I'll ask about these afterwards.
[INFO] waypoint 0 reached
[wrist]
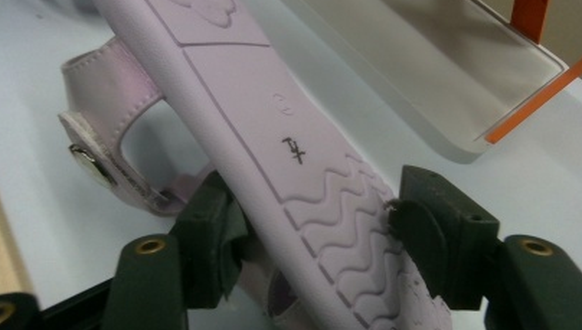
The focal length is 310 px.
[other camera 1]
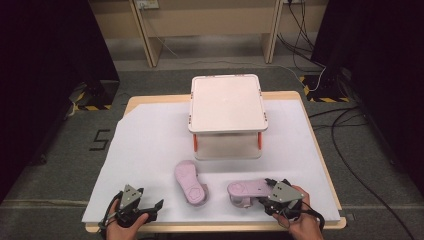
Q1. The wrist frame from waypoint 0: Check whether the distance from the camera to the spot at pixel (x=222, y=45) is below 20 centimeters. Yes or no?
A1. yes

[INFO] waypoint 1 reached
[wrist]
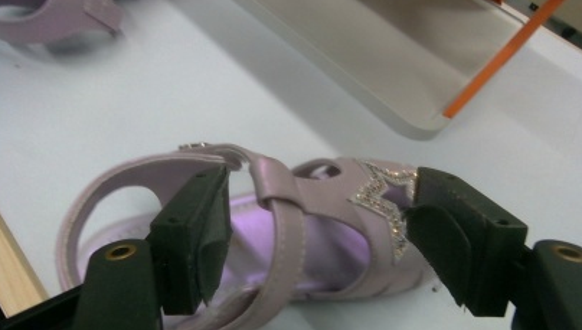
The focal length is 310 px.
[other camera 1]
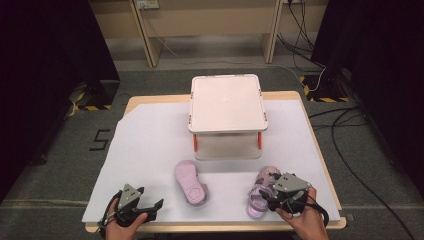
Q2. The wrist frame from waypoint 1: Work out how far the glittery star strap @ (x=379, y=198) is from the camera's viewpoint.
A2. 12.5 centimeters

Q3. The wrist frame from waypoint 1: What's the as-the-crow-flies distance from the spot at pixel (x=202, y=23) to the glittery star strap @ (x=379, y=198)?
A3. 20.1 centimeters

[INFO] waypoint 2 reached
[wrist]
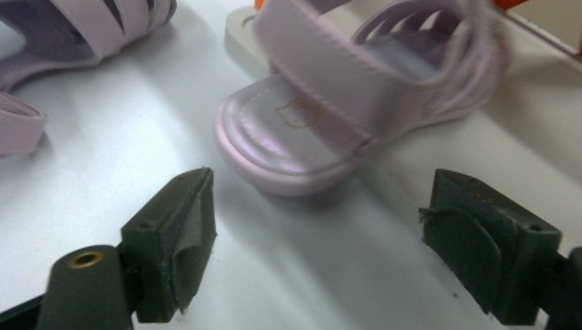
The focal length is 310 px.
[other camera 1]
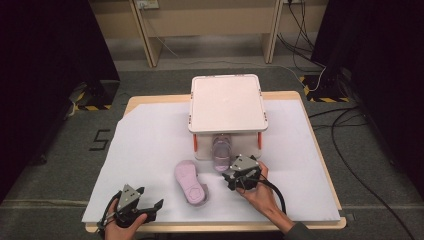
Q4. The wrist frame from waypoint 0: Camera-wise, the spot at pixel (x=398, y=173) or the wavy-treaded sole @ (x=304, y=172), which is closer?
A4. the wavy-treaded sole @ (x=304, y=172)

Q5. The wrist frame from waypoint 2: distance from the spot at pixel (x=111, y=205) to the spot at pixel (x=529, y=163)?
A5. 20.6 centimeters

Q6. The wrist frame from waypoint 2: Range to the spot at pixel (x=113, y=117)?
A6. 13.8 centimeters

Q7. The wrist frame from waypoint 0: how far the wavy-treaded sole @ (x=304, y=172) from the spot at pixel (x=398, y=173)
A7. 11.4 centimeters

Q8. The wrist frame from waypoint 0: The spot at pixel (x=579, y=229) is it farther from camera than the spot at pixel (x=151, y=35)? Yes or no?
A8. yes

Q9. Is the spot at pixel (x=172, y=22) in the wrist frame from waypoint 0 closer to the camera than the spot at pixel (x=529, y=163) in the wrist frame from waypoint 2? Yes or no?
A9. yes

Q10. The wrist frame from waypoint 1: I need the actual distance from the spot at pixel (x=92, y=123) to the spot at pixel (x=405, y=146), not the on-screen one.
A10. 19.9 centimeters

